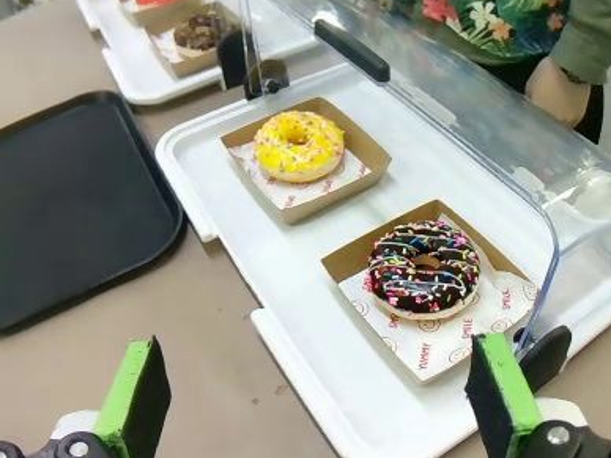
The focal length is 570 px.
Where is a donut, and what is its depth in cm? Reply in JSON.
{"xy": [424, 266], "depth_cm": 45.7}
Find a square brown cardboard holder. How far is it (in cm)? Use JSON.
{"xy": [361, 145], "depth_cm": 60.4}
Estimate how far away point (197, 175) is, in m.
0.607
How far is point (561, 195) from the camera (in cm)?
33.2
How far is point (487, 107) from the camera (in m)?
0.390
